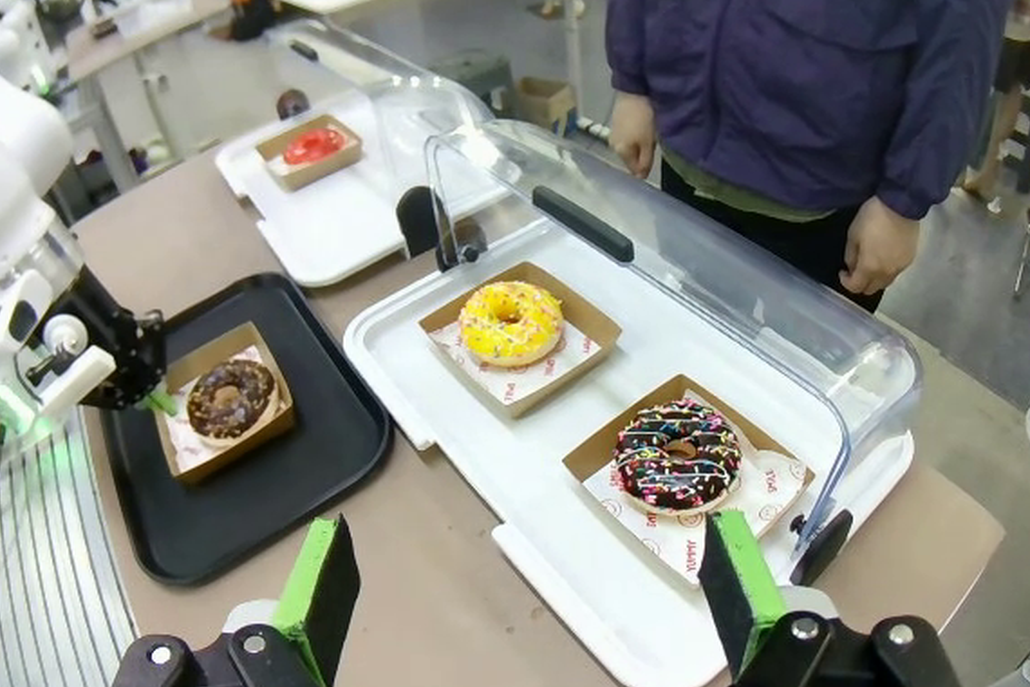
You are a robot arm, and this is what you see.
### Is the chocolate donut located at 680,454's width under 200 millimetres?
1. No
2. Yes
2

